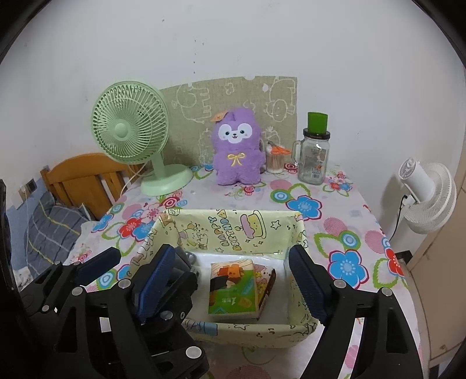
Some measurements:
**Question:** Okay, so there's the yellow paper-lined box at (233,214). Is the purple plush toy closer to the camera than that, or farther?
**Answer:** farther

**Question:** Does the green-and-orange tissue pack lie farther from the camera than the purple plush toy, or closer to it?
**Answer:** closer

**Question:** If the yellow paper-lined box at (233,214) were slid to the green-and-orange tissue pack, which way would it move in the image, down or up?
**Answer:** down

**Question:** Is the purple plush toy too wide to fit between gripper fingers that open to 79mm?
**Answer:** yes

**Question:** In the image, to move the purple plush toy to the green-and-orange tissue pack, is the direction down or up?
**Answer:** down

